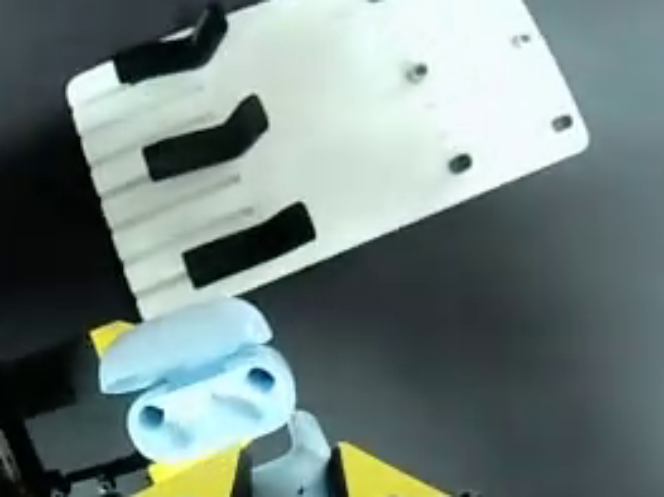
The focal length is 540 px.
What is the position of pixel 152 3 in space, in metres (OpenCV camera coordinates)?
(-0.114, -0.159, 0.306)

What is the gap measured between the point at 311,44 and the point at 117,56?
0.115 meters

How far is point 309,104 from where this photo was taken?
0.303 metres

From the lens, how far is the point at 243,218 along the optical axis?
11.56 inches

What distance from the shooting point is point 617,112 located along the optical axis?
0.333 meters

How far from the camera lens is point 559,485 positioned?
309 millimetres

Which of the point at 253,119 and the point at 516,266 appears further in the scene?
the point at 516,266

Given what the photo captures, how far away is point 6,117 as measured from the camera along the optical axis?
290 mm

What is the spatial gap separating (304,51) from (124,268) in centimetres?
16.4

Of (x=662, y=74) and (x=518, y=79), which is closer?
(x=518, y=79)

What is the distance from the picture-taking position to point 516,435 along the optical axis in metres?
0.308

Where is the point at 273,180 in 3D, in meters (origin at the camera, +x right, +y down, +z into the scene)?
(-0.032, -0.038, 0.297)

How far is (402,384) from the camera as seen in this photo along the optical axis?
303 mm

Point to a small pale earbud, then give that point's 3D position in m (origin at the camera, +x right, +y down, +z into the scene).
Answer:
(291, 467), at (-0.010, 0.054, 0.123)

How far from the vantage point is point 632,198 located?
0.329 metres

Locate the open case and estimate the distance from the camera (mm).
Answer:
[193,379], 143 mm

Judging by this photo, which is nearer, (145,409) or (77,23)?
(145,409)

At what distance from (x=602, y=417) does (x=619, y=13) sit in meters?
0.298

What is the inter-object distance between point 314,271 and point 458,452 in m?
0.142
